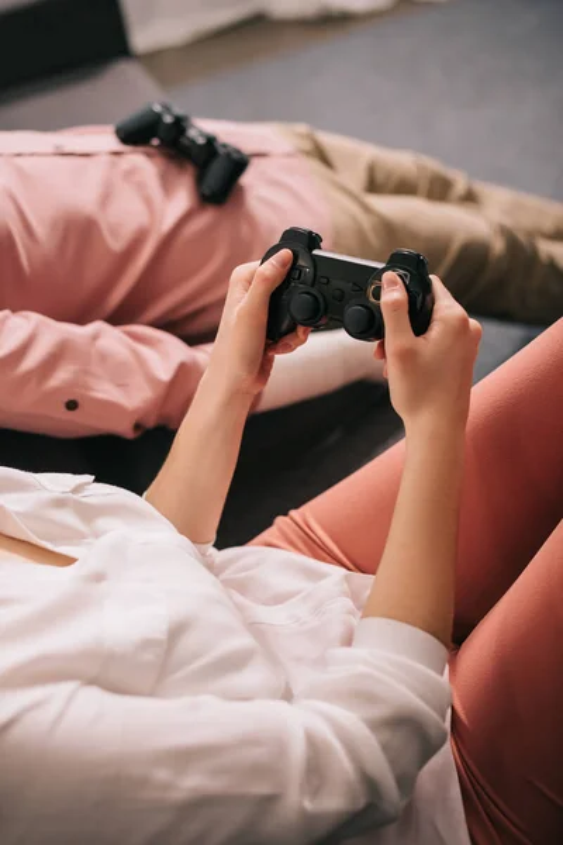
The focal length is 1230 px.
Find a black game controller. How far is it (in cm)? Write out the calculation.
Position in the image: (342, 289)
Opposite edges: (279, 286), (432, 296)
Size in pixels = √((432 − 279)² + (296 − 286)²) = 153 px
True size ≈ 15.3 cm
Depth = focal length × true size / size in pixels = 1230 × 15.3 / 153 = 123.0 cm
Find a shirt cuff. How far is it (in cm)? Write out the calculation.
Position in the image: (401, 641)
Opposite edges: (356, 626), (446, 658)
Size in pixels = √((446 − 356)² + (658 − 626)²) = 96 px
True size ≈ 8.4 cm
Depth = focal length × true size / size in pixels = 1230 × 8.4 / 96 = 107.6 cm
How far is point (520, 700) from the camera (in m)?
1.144
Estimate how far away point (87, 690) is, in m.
1.027
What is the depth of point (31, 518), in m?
1.224
